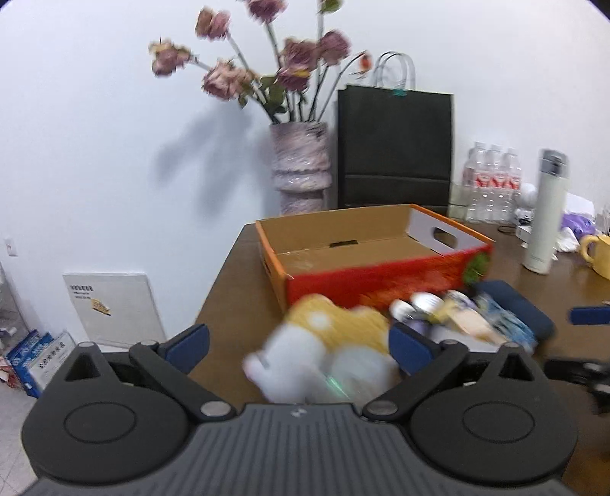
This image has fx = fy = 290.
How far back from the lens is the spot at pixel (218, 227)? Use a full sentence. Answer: The spot at pixel (218, 227) is at a depth of 0.738 m.
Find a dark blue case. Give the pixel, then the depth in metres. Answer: (515, 305), 0.245 m
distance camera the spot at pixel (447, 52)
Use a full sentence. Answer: Along the camera's viewing axis, the spot at pixel (447, 52) is 0.532 m out.
